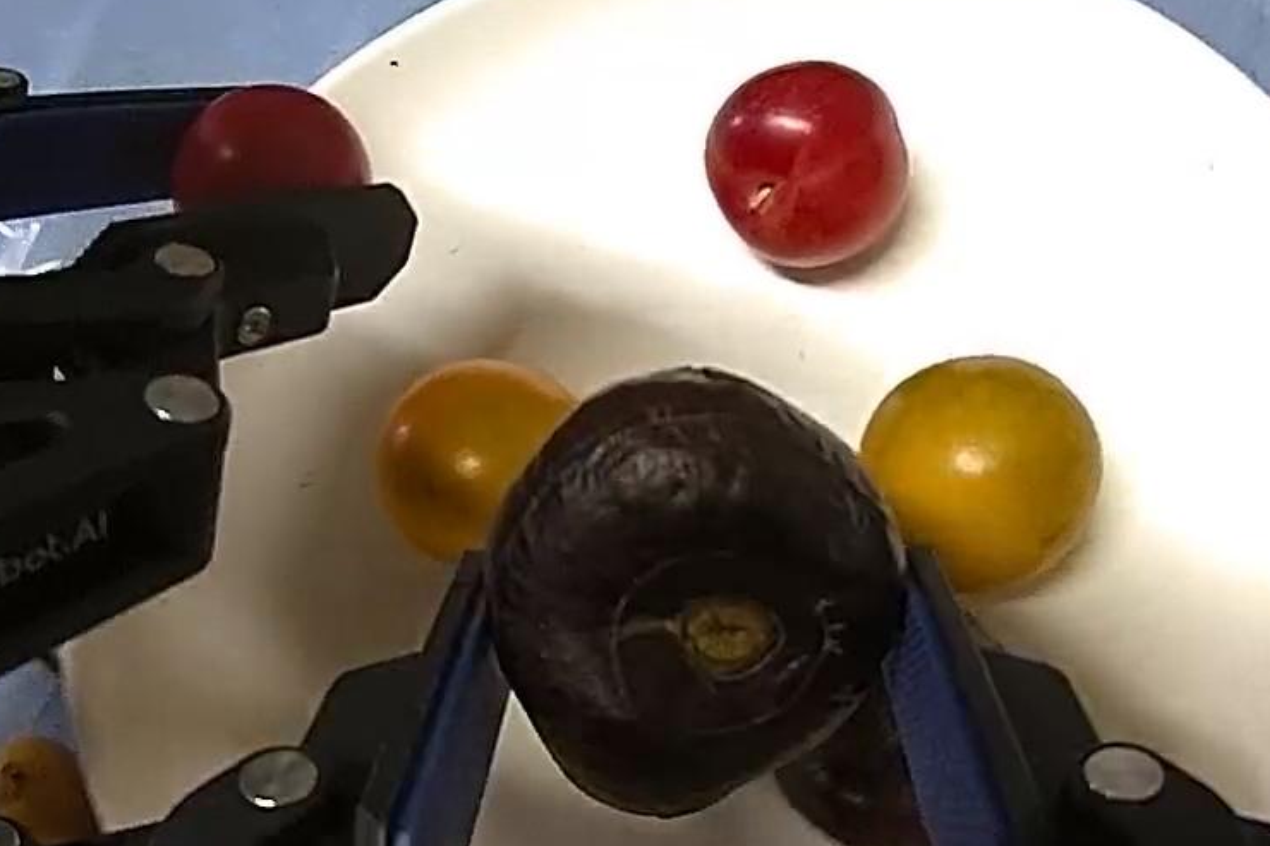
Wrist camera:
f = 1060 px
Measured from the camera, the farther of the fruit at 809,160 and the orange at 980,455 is the fruit.
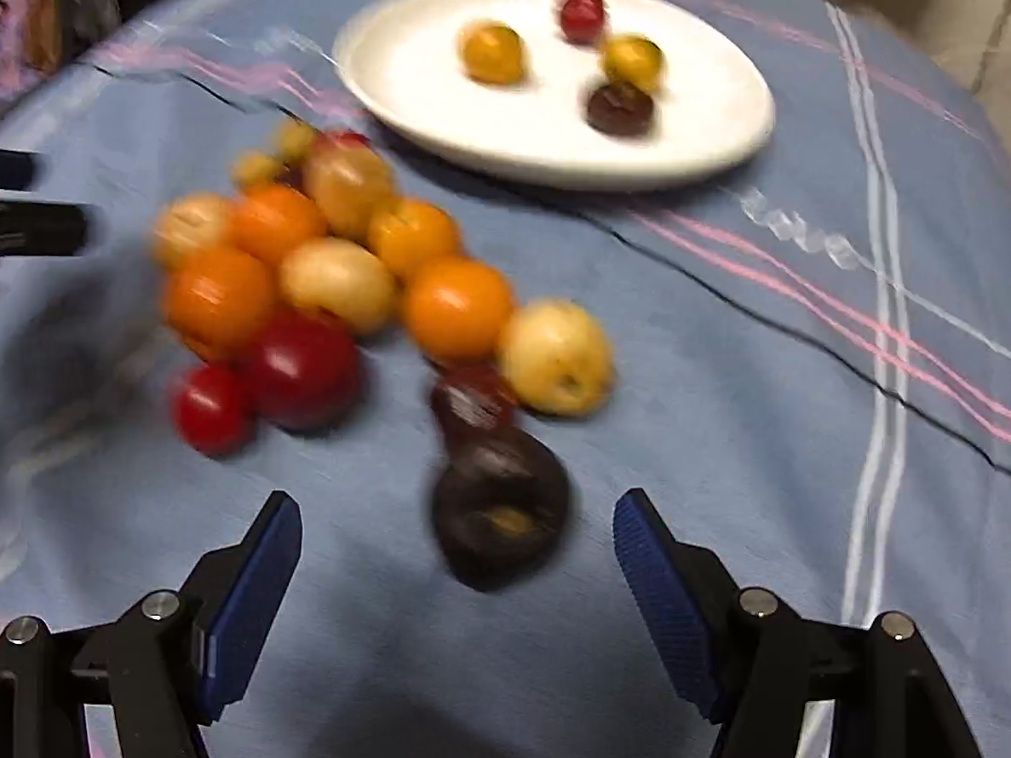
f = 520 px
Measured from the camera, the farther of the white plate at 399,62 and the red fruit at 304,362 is the white plate.
